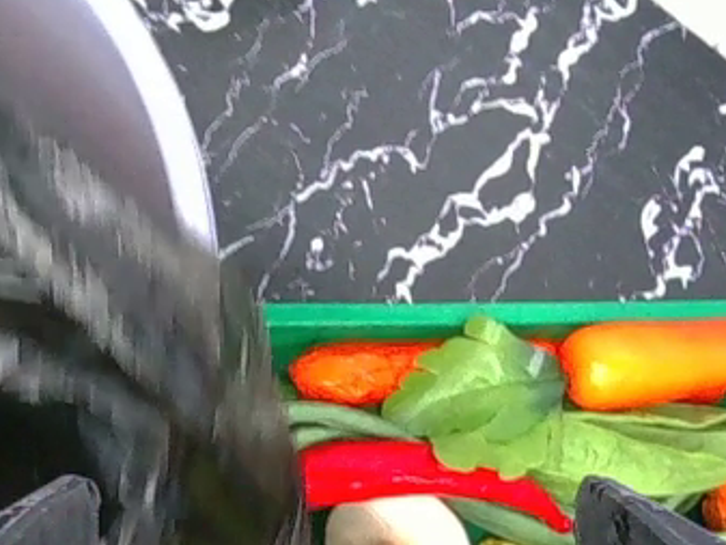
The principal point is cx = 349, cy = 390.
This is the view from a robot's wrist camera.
### Relative to the camera, what is the 3D location of the carrot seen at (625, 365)? Give three values in mm along the axes x right, y down, z forward.
(141, -13, 429)

### How many mm is the leaf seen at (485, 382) from the camera along each axis? The axes are x right, y down, z forward; give signed x, y, z.
(70, -4, 432)

